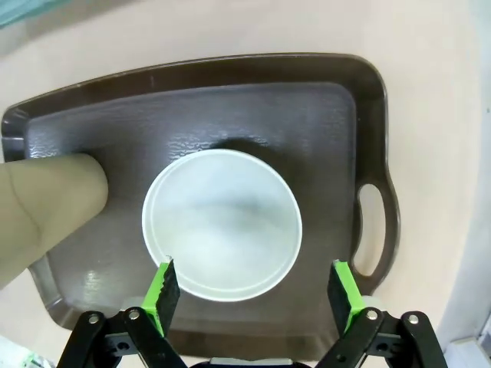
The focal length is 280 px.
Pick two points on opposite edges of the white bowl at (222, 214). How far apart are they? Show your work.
True span ≈ 11.5 cm
Opposite edges: (164, 169), (281, 279)
Apparent span = sqrt((281 - 164)^2 + (279 - 169)^2) = 161 px
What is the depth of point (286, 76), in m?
0.21
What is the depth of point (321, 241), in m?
0.24
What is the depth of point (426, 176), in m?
0.22
